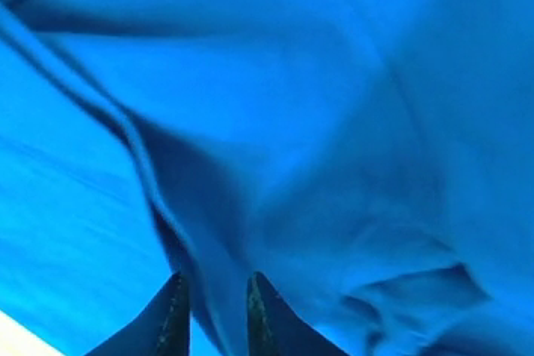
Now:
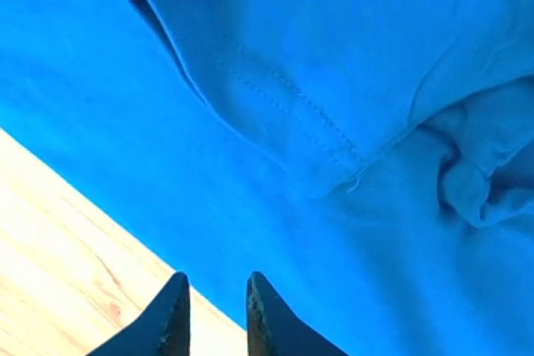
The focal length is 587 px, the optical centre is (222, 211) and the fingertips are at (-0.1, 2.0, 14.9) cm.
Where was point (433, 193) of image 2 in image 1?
out of view
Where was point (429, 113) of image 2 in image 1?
[355, 288]
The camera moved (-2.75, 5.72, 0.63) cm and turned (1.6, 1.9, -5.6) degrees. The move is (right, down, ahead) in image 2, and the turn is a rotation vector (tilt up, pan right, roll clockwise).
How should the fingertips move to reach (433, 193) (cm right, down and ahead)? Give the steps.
Match in image 1: out of view, so can't triangulate
Depth ≈ 16.3 cm
Right of the camera = (x - centre x) × depth / focal length = (433 - 222) × 16.3 / 587 = 5.9 cm
Down from the camera = (y - centre y) × depth / focal length = (193 - 211) × 16.3 / 587 = -0.5 cm
From the fingertips = (right, down, depth) - fingertips = (5.9, -0.5, 16.3) - (-0.1, 2.0, 14.9) = (6.0, -2.5, 1.4) cm
Between the fingers? no
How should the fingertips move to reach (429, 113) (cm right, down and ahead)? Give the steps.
Match in image 1: (355, 288)
Lens distortion: small
With the camera's turn undone = (355, 288) rotated by (-1.6, -1.9, 5.6) degrees = (326, 316)
Parallax in y = 316 - 113 = 203 px
Pixels from centre = 316 - 211 = 105 px
Depth = (focal length × move down - pixels from centre × move ahead) / parallax = (587 × 5.72 - 105 × 0.63) / 203 = (3357.64 - 66.15) / 203 = 3291.49 / 203 = 16.2 cm
Right of the camera = (x - centre x) × depth / focal length = (429 - 222) × 16.2 / 587 = 5.7 cm
Down from the camera = (y - centre y) × depth / focal length = (113 - 211) × 16.2 / 587 = -2.7 cm
From the fingertips = (right, down, depth) - fingertips = (5.7, -2.7, 16.2) - (-0.1, 2.0, 14.9) = (5.8, -4.7, 1.3) cm
Between the fingers? no
